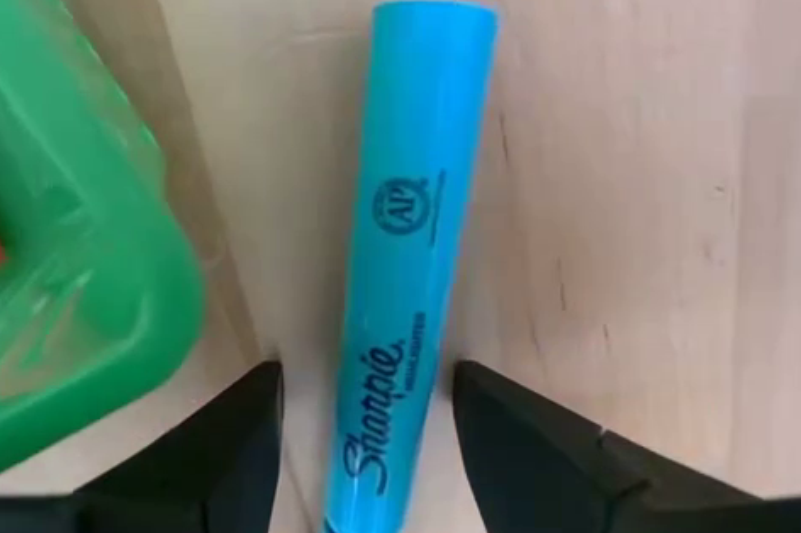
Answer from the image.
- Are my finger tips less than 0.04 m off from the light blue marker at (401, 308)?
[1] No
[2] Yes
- 2
